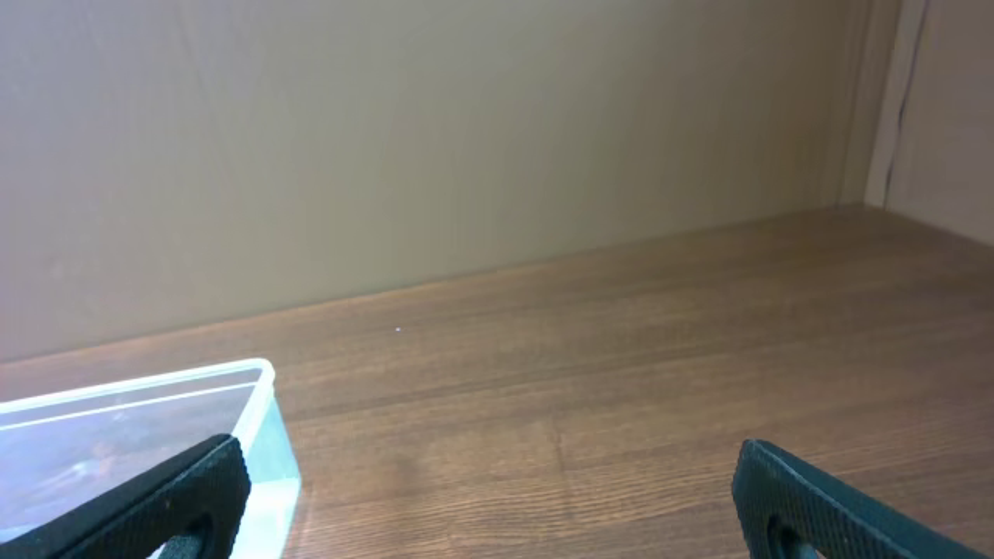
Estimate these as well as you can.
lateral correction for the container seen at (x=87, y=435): left
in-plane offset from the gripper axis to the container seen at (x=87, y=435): 0.27 m to the left; 0.16 m down
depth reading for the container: 0.33 m
